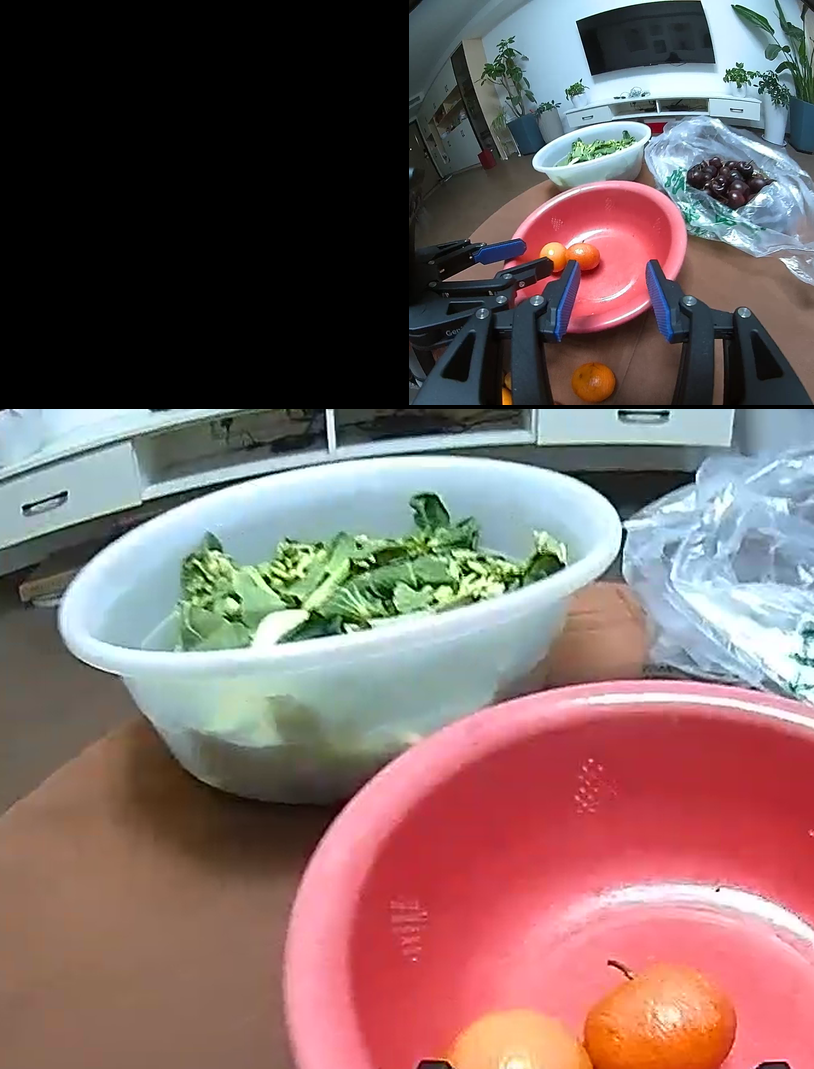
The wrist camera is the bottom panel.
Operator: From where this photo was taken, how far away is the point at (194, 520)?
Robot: 38.3 cm
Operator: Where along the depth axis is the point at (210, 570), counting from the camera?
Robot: 37.5 cm
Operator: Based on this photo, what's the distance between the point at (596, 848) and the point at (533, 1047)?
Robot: 8.9 cm
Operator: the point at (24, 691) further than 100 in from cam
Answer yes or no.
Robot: no
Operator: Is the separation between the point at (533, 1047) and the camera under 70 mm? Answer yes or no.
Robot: no
